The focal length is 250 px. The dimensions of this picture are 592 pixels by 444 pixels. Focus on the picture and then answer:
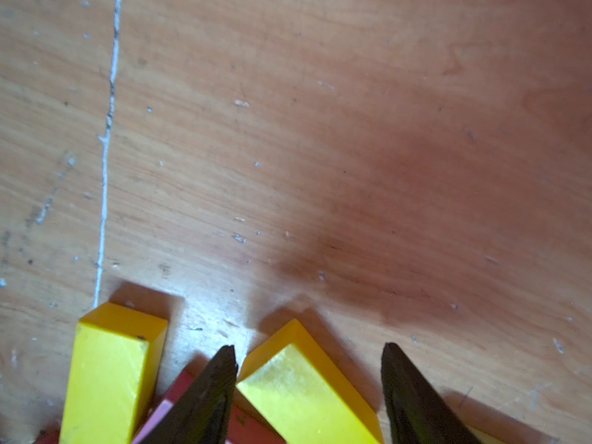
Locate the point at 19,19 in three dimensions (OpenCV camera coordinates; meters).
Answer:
(-0.103, -0.070, 0.098)

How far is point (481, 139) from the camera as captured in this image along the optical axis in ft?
0.303

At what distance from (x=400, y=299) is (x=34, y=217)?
15.8cm

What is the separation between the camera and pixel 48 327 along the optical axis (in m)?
0.120

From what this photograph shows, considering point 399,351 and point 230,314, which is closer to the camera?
point 399,351

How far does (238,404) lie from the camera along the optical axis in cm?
12.1

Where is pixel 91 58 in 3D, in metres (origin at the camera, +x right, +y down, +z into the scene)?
(-0.077, -0.058, 0.099)

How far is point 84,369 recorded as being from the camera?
0.105m

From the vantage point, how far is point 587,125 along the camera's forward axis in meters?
0.088

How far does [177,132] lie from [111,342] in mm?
80

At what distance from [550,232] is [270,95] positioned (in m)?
0.125

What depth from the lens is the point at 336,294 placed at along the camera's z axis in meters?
0.108

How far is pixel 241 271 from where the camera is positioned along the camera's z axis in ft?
0.358

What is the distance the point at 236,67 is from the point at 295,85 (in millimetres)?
23

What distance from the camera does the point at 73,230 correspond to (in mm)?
111

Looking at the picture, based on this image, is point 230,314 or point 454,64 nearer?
point 454,64
